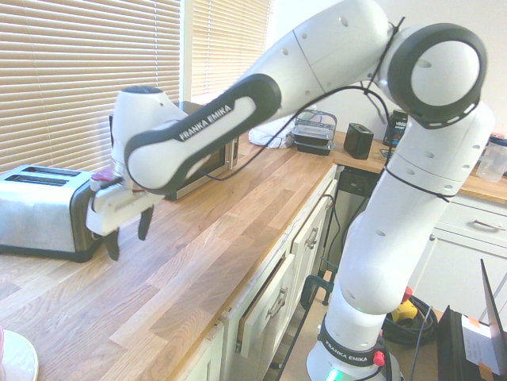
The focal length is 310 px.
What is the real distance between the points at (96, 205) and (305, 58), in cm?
40.8
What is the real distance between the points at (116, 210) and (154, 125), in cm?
16.9
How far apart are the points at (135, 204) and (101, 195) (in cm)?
8.6
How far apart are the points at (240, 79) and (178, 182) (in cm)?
17.1
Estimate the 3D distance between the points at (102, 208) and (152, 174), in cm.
15.6
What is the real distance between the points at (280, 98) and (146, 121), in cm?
23.8
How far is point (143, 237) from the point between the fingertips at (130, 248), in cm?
4.0
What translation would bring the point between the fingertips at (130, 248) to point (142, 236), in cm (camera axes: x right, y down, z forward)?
1.6, -2.2, 3.0
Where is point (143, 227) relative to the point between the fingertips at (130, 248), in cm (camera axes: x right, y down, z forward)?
2.3, -4.3, 1.8
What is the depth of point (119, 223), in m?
0.586
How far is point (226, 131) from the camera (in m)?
0.431
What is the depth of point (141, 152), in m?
0.447
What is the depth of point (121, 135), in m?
0.534
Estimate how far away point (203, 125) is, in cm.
42.9
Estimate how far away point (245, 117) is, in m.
0.423
